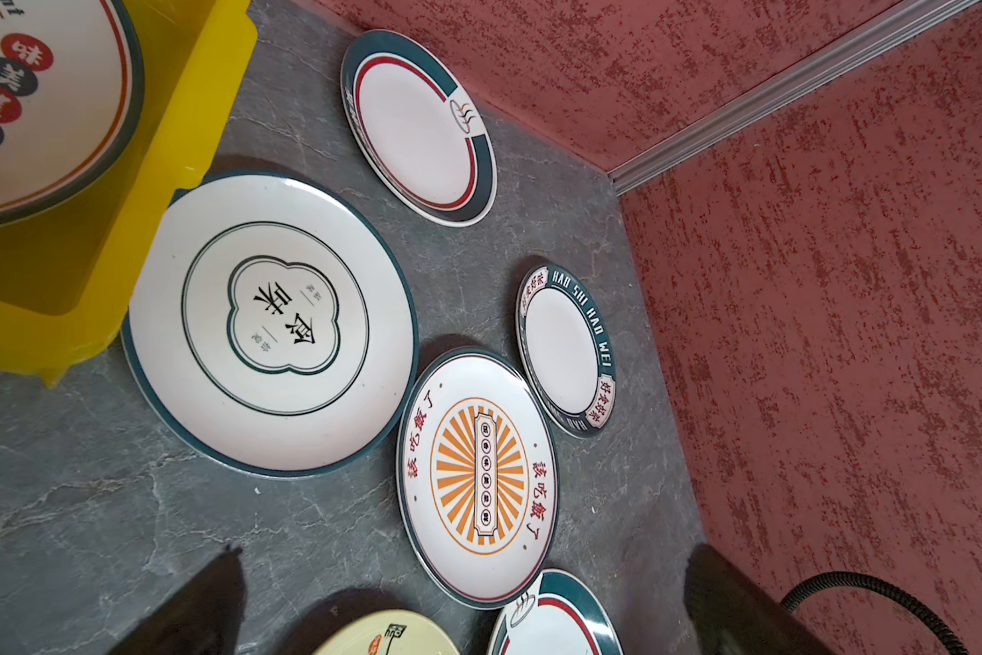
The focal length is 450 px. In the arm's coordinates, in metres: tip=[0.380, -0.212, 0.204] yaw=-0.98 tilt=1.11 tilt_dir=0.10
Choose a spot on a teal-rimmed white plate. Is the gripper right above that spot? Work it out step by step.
Teal-rimmed white plate: pixel (414, 118)
Going straight down, the gripper lands at: (187, 562)
Offset right in the picture ≈ 0.110 m
Offset up in the picture ≈ 0.354 m
Picture right, in the arm's axes = (cos(yaw), sin(yaw)) = (cos(-0.98), sin(-0.98)) = (0.557, -0.830)
Picture up, in the arm's axes = (-sin(yaw), cos(yaw)) = (0.830, 0.557)
Move = offset right × picture right + offset up × picture up = 0.110 × (0.557, -0.830) + 0.354 × (0.830, 0.557) = (0.355, 0.106) m
Target = tip + move = (0.380, -0.212) + (0.355, 0.106) = (0.735, -0.106) m
Length of the move = √(0.355² + 0.106²) = 0.370 m
Lined up (within 0.02 m)? 0.370 ≥ 0.02, so no
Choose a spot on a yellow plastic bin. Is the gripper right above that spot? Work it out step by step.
Yellow plastic bin: pixel (25, 315)
Going straight down, the gripper lands at: (187, 562)
Offset right in the picture ≈ -0.084 m
Offset up in the picture ≈ 0.062 m
Picture right, in the arm's axes = (cos(yaw), sin(yaw)) = (cos(-0.98), sin(-0.98)) = (0.557, -0.830)
Picture up, in the arm's axes = (-sin(yaw), cos(yaw)) = (0.830, 0.557)
Move = offset right × picture right + offset up × picture up = -0.084 × (0.557, -0.830) + 0.062 × (0.830, 0.557) = (0.005, 0.104) m
Target = tip + move = (0.380, -0.212) + (0.005, 0.104) = (0.385, -0.108) m
Length of the move = √(0.005² + 0.104²) = 0.104 m
Lined up (within 0.02 m)? 0.104 ≥ 0.02, so no
